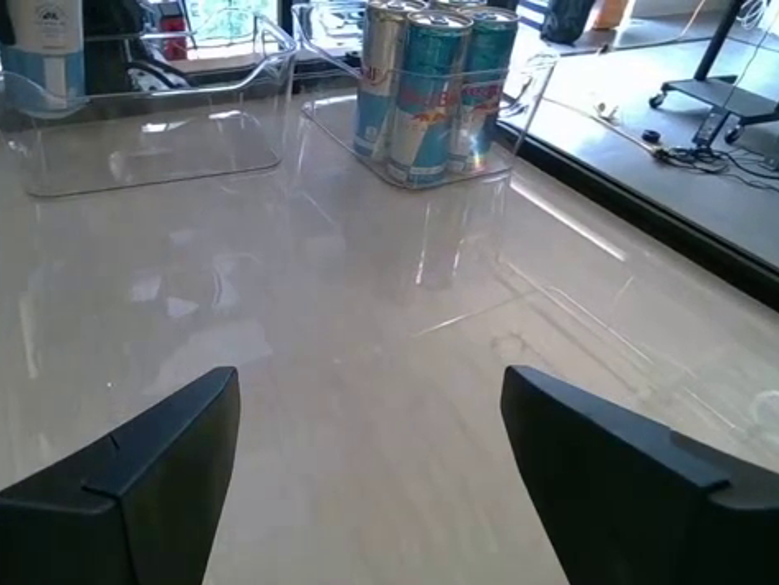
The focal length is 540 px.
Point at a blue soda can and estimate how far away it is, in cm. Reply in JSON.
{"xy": [439, 30], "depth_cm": 40.6}
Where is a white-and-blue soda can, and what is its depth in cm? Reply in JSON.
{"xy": [45, 84], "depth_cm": 42.4}
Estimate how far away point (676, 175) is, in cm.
269.1
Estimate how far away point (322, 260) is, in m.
0.404
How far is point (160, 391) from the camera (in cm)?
30.0
